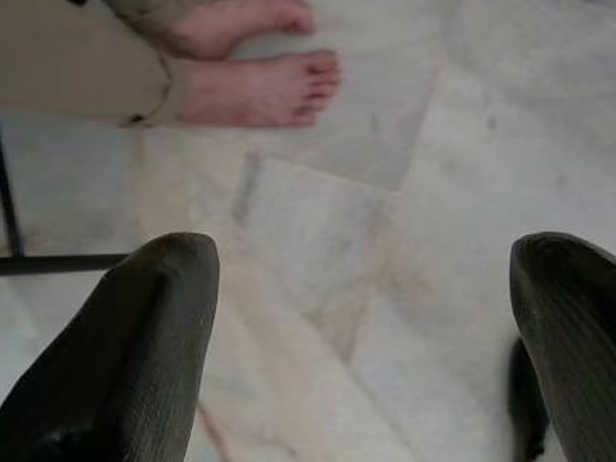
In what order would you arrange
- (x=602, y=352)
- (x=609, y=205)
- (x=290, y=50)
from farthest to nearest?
(x=290, y=50) > (x=609, y=205) > (x=602, y=352)

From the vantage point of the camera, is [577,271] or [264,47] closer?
[577,271]

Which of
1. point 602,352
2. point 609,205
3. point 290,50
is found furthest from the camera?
point 290,50

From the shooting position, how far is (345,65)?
0.73 metres

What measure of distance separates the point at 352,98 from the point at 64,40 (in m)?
0.35

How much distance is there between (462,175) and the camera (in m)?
0.68

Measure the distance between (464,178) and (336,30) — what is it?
0.838ft

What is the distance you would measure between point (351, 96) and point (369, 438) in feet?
1.38

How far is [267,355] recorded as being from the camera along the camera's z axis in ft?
2.39

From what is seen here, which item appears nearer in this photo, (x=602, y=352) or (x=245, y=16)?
(x=602, y=352)

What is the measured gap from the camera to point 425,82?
69.7cm

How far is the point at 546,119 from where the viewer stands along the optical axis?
656mm

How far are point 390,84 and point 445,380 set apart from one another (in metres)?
0.36

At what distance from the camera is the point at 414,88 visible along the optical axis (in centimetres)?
70.1

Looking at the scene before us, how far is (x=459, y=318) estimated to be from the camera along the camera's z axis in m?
0.67

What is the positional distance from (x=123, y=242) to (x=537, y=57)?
59.6cm

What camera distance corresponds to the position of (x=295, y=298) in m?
0.72

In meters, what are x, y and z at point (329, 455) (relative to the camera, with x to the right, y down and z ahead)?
(0.026, 0.270, 0.699)

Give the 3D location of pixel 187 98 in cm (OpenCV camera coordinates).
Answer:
(-14.6, -16.1, 68.9)

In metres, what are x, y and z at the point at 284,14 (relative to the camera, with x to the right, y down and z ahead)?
(-0.030, -0.275, 0.716)

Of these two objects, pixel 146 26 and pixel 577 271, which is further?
pixel 146 26

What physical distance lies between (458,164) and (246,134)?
0.913 feet

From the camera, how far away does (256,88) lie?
711mm
